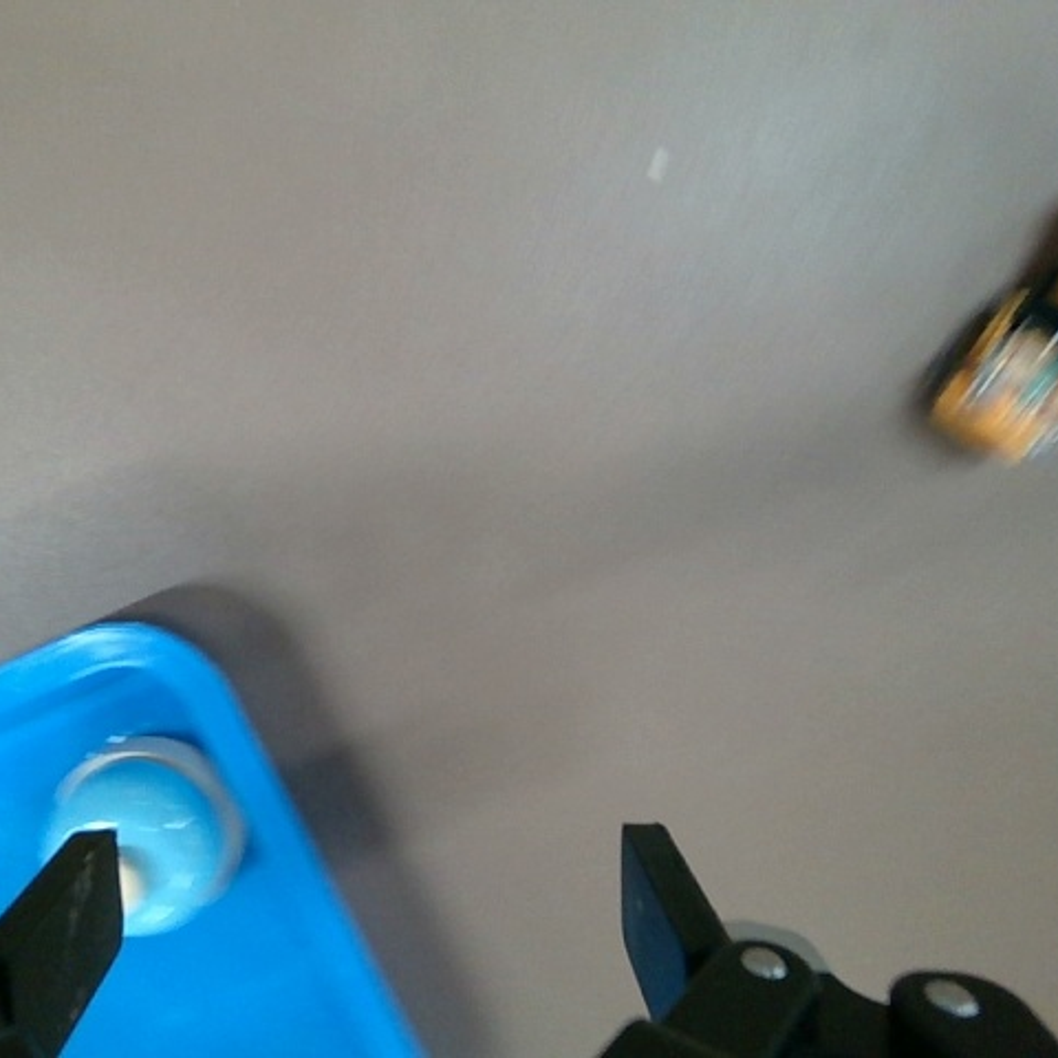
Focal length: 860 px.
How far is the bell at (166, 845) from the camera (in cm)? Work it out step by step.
True size ~ 6.3 cm
Edge pixels: (86, 761), (215, 897)
Apparent size = sqrt((215 - 86)**2 + (897 - 761)**2) = 187 px
Depth = focal length * true size / apparent size = 860 * 6.3 / 187 = 29.0 cm
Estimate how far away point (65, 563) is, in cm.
28.8
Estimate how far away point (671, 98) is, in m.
0.253
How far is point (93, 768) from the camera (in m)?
0.286
